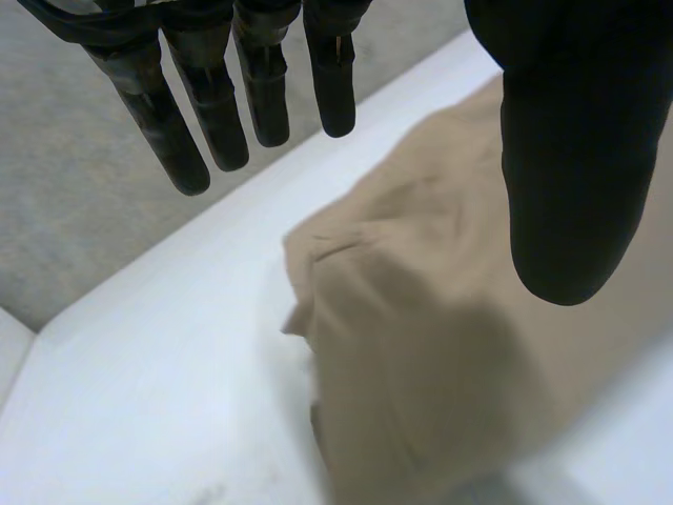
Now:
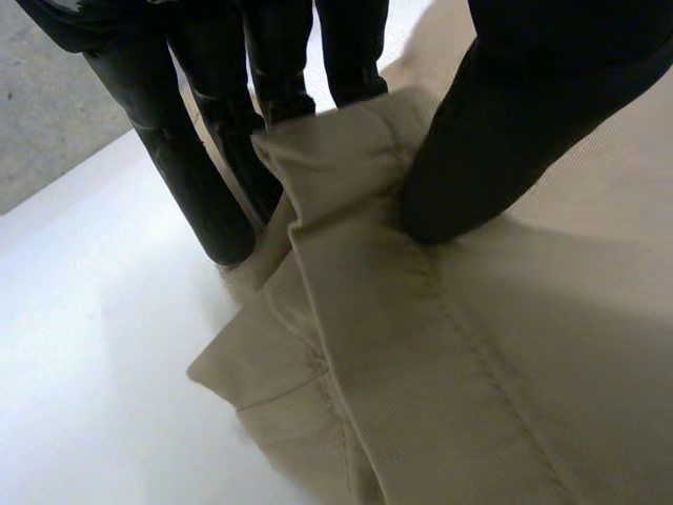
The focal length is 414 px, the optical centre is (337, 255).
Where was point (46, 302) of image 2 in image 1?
[197, 301]
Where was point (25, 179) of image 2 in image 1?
[173, 219]
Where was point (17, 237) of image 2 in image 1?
[170, 259]
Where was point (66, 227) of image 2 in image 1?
[204, 255]
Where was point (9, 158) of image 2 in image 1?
[166, 204]
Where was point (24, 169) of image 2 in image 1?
[173, 212]
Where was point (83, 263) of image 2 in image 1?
[218, 279]
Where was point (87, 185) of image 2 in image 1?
[215, 225]
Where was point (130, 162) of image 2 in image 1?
[245, 210]
